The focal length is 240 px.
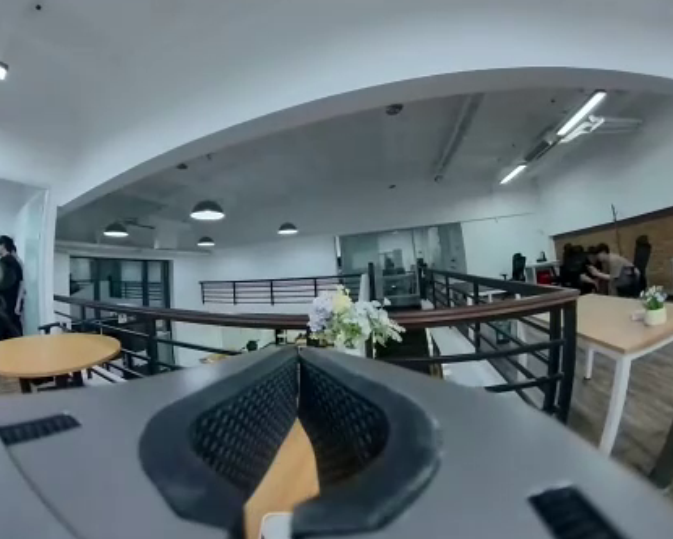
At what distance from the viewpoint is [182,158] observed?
1517 millimetres

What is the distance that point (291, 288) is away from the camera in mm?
7150

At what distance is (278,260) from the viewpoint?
23.653 ft

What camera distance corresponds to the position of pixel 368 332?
74.1 cm

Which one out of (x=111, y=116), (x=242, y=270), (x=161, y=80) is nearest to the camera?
(x=161, y=80)

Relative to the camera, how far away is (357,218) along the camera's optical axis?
666.0cm

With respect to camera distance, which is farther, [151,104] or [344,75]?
[151,104]

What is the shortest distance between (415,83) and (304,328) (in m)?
1.44

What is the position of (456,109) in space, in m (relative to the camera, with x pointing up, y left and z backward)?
(2.554, -2.088, -3.400)

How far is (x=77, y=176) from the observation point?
1816 mm

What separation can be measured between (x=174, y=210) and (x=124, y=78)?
5.24 m

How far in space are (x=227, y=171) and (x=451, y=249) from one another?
5.94 m

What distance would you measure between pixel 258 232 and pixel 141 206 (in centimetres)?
343.6

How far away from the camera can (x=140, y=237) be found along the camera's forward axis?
487.8 cm

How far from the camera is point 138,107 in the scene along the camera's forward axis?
153.8 cm

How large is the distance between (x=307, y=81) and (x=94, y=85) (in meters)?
3.21

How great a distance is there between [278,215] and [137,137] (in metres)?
5.52

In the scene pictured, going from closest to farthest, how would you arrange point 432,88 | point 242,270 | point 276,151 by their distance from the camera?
point 432,88
point 276,151
point 242,270

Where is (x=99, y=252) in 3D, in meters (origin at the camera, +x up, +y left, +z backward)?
(0.195, 5.457, -4.152)

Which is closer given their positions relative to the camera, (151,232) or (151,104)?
(151,104)

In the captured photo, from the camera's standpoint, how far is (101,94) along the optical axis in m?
1.70

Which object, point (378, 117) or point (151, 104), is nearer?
point (151, 104)

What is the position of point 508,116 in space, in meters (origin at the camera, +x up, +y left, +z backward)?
(2.506, -3.101, -3.375)
